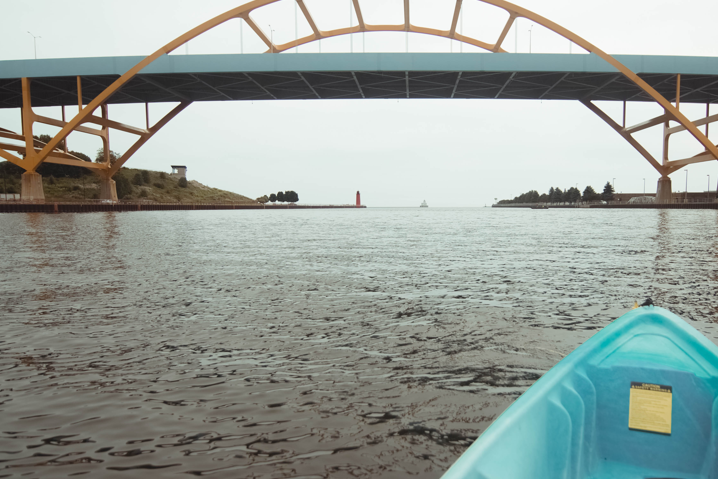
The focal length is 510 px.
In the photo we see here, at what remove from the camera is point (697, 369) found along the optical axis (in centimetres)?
304

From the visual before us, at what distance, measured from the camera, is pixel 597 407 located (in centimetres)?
312

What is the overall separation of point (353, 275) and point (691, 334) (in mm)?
8716

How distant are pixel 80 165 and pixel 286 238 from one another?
3873 cm

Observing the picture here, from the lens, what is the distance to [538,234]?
2577 cm

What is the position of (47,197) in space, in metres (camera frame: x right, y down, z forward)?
(-43.16, -5.56, 78.93)

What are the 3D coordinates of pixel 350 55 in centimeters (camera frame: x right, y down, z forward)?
(-50, -1731, 4972)

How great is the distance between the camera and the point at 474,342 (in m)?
6.05

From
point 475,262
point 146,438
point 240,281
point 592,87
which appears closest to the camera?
point 146,438

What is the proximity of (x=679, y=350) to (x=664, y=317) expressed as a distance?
18.2 inches

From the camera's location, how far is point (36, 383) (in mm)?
5187

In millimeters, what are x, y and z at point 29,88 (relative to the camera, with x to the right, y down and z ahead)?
(-30871, -14198, 54073)

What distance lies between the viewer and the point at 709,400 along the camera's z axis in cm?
288

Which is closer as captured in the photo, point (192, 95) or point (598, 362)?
point (598, 362)

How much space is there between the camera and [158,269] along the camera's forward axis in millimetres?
13064

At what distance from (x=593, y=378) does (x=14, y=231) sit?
1122 inches

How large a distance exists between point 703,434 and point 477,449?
71.6 inches

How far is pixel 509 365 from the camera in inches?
203

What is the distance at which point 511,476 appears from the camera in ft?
7.12

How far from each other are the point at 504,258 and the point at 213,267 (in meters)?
8.16

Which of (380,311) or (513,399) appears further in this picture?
(380,311)

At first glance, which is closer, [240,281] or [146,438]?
[146,438]

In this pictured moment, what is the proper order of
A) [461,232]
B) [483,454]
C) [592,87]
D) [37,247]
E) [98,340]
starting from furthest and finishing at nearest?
[592,87] > [461,232] > [37,247] > [98,340] > [483,454]
